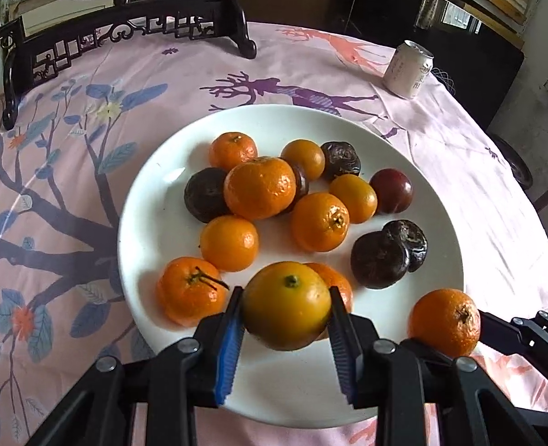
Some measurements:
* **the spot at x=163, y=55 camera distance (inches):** 13.4
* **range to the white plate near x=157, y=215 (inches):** 7.2
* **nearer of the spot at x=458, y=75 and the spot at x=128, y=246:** spot at x=128, y=246
